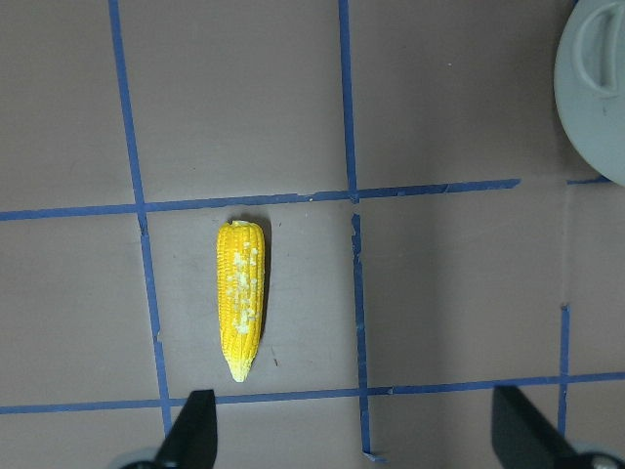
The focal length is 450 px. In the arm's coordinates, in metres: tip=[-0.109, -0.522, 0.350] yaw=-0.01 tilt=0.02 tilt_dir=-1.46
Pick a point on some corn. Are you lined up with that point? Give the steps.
Corn: at (239, 239)
Going straight down, the gripper lands at: (327, 246)
Offset right in the picture ~ -0.091 m
Offset up in the picture ~ 0.016 m
Picture right, in the arm's axes = (cos(yaw), sin(yaw)) = (cos(-0.01), sin(-0.01)) = (1.000, -0.010)
Picture up, in the arm's axes = (-sin(yaw), cos(yaw)) = (0.010, 1.000)
Move = offset right * picture right + offset up * picture up = -0.091 * (1.000, -0.010) + 0.016 * (0.010, 1.000) = (-0.091, 0.017) m
Goal = tip + move = (-0.109, -0.522) + (-0.091, 0.017) = (-0.200, -0.505) m
Length of the move = sqrt((-0.091)**2 + 0.017**2) = 0.093 m
Lined up (within 0.02 m)? 0.093 >= 0.02, so no
